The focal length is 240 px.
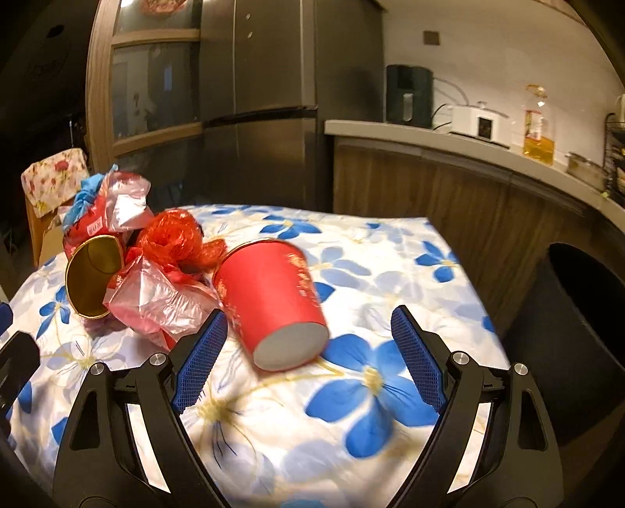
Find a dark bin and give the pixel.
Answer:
[574, 352]

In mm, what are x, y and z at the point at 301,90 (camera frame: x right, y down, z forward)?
(-24, -501, 634)

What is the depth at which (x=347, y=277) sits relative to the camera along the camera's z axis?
0.253 metres

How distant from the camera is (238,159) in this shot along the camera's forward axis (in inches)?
37.67

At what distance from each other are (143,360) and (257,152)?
0.865 meters

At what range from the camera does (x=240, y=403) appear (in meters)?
0.127

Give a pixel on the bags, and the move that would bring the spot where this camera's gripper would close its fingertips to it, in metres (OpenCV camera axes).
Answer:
[159,300], offset (-0.103, -0.001, 0.008)

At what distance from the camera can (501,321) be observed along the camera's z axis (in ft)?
2.068

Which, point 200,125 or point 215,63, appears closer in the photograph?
point 215,63

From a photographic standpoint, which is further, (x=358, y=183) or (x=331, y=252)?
(x=358, y=183)

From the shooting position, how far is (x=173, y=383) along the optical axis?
6.2 centimetres

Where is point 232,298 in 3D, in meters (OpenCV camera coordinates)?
(-0.052, 0.034, 0.152)

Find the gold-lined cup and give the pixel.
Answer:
[93,281]

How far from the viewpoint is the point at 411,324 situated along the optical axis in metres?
0.093

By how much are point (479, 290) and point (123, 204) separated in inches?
36.42

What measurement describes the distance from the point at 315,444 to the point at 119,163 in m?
1.277

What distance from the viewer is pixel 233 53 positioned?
705mm

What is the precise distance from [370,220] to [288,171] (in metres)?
0.463

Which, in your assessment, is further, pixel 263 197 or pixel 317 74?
pixel 263 197

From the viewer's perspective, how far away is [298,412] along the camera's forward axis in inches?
4.87
